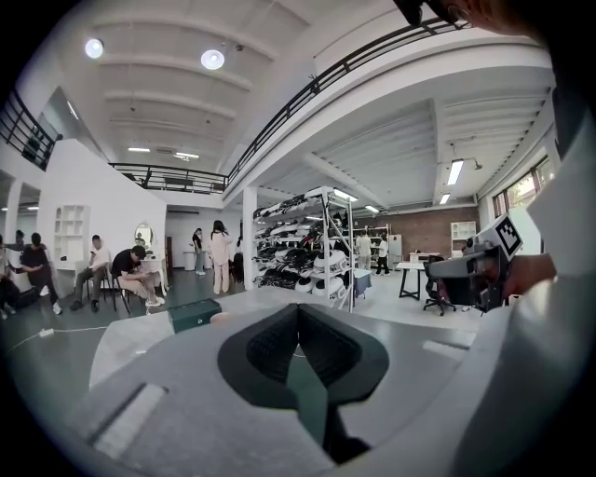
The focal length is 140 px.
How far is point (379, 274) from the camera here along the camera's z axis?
5016 millimetres

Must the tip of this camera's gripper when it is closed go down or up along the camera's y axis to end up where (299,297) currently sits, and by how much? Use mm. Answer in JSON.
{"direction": "down", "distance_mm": 393}

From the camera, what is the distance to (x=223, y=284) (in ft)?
9.58

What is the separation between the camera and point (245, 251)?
10.169 ft

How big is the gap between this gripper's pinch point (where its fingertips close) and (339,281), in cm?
183.0

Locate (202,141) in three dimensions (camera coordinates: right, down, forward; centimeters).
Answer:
(-499.9, -493.3, 575.2)

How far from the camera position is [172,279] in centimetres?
338.5

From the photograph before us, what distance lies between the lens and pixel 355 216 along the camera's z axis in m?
5.80

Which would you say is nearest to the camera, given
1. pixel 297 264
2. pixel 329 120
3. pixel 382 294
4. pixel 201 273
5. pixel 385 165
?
pixel 329 120

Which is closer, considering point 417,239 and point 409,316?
point 409,316

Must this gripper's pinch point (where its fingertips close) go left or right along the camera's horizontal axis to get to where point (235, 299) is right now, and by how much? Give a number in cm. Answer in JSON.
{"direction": "left", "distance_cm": 44.9}

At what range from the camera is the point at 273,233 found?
96.65 inches

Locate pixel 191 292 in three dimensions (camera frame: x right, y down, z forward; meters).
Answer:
(-2.522, 1.357, 2.744)

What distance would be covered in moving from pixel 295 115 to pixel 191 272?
5.92 m

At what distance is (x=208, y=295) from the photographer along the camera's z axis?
268.0 cm

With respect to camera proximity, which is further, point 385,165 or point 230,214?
point 230,214

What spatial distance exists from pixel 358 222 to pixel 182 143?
9827 mm

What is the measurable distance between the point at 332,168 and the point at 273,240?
1921 millimetres

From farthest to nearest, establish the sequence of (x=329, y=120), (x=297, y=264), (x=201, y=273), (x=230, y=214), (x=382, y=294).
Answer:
(x=230, y=214) > (x=201, y=273) > (x=382, y=294) > (x=297, y=264) > (x=329, y=120)

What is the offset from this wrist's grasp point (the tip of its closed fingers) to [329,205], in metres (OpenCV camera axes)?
(0.364, -0.405, 1.524)

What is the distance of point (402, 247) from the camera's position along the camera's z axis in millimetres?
5290

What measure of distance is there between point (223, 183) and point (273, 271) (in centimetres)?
457.8

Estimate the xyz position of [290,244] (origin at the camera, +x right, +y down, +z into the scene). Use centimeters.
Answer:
(-17.5, 21.6, 315.0)

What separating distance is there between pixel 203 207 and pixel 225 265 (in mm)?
3093

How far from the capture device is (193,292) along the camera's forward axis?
2.77 meters

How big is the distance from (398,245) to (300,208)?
5423mm

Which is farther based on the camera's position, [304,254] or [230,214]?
[230,214]
